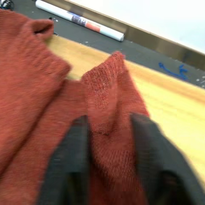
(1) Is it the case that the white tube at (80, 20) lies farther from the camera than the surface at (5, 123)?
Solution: Yep.
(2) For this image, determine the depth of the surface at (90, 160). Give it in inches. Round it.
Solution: 3 in.
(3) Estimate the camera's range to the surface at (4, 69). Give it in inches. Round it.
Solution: 4 in.
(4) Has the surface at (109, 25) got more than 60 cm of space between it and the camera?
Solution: Yep.
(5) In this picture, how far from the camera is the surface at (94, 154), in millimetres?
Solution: 85 mm.
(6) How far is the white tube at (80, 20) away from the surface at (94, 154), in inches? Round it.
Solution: 40 in.
